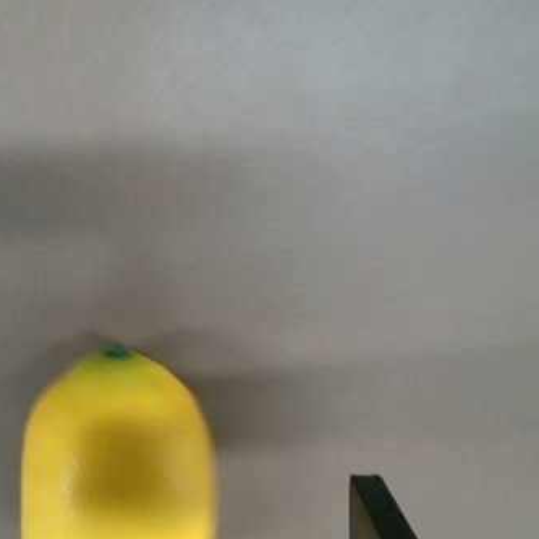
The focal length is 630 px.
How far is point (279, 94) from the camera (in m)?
0.208
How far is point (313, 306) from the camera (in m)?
0.225
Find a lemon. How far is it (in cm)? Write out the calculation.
Location: (117, 447)
Endpoints: (21, 488), (216, 488)
Size in pixels = 216 - 21 = 195 px
Real size: about 6.0 cm
Distance = focal length * real size / size in pixels = 630 * 6.0 / 195 = 19.4 cm
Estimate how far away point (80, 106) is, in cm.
20.8
